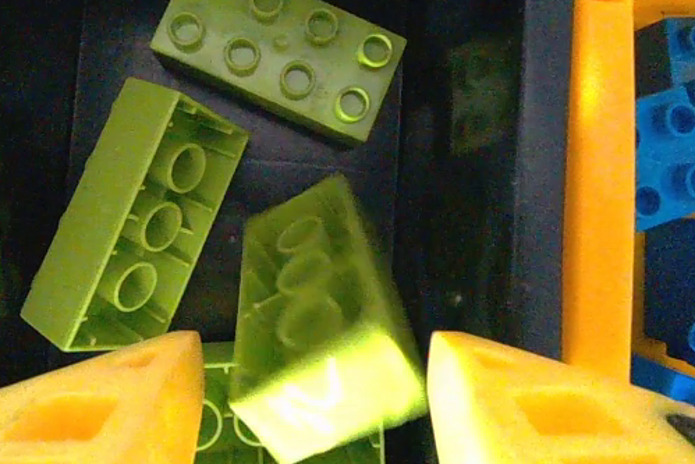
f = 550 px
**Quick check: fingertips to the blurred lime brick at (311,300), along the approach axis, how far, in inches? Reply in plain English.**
The approach-axis offset between the TCP and the blurred lime brick at (311,300) is 0.6 inches.

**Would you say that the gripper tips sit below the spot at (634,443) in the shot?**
No.

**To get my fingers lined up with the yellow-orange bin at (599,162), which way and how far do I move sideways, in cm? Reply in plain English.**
To be in line with the yellow-orange bin at (599,162), the fingertips should slide 4.9 centimetres right.

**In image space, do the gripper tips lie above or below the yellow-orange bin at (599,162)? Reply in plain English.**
In the camera image, the gripper tips are below the yellow-orange bin at (599,162).

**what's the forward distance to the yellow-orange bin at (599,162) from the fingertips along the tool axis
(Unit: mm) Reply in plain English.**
The approach-axis offset between the TCP and the yellow-orange bin at (599,162) is 16 millimetres.

